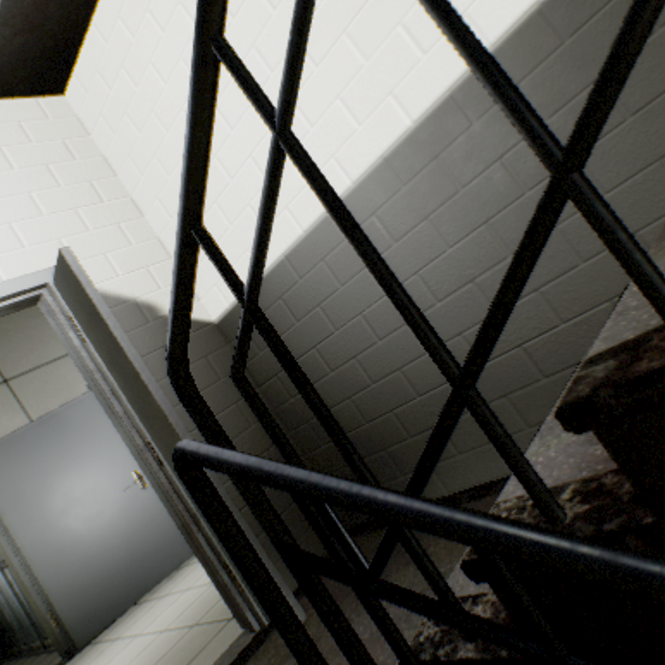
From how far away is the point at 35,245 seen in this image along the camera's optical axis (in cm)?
294

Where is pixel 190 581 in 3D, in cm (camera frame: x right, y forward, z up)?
(-124, 483, -214)

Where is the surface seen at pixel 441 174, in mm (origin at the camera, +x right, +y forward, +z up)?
(446, 2276, 656)

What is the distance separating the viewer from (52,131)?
3335mm

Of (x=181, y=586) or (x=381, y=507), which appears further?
(x=181, y=586)

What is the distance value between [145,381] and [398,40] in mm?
1850

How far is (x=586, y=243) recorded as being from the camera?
6.80ft

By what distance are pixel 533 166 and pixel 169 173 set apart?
2093 mm

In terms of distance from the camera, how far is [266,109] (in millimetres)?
872

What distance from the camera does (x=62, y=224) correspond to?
310cm

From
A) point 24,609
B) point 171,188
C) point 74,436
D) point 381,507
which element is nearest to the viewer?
point 381,507

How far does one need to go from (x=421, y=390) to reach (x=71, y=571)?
419 cm

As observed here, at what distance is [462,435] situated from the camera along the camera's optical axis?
2.71 meters

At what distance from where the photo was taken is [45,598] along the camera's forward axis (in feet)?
16.4

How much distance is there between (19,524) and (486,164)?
514cm

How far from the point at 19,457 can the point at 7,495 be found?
1.16 ft

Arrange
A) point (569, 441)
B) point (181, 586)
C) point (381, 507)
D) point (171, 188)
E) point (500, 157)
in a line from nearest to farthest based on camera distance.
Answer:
point (381, 507)
point (569, 441)
point (500, 157)
point (171, 188)
point (181, 586)

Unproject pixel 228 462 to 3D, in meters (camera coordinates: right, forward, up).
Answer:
(-0.21, 1.09, -0.25)

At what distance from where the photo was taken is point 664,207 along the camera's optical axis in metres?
1.89

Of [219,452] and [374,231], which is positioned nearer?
[219,452]

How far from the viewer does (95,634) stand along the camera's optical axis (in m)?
5.04

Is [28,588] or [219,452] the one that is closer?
[219,452]

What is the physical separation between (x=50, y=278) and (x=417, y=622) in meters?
2.40
